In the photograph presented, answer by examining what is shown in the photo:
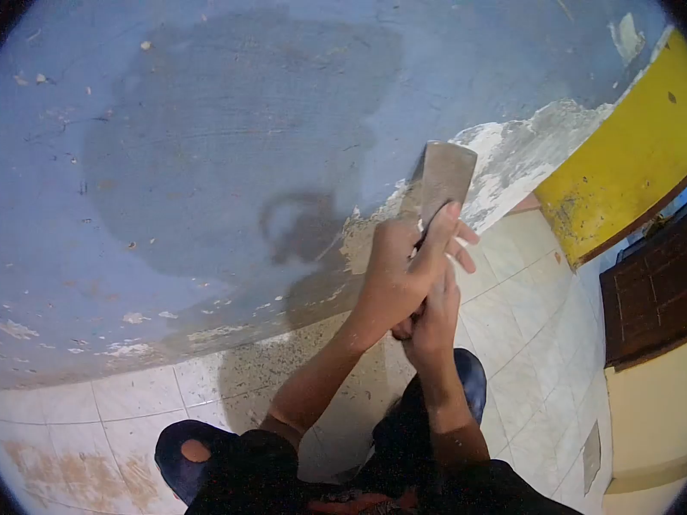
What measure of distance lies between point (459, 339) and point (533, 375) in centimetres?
50.8

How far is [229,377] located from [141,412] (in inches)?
12.03

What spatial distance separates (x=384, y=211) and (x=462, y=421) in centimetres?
28.3

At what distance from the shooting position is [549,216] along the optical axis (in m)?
1.49

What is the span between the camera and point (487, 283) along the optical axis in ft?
3.28

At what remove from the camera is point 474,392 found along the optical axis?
343mm

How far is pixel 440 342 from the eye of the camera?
0.23 meters

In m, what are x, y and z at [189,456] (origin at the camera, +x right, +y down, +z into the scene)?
(-0.174, 0.222, 0.195)

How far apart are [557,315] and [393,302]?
60.46 inches

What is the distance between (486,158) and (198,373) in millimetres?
752

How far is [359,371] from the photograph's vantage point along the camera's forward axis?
2.272 feet

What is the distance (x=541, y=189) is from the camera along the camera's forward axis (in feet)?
4.97

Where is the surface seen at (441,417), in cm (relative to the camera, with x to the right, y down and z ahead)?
(12.4, 20.1, 27.2)

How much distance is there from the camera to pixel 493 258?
3.603 ft

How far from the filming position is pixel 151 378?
0.52 meters

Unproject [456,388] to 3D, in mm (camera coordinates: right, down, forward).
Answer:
(130, 150, 257)

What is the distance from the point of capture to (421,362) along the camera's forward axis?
25.0cm
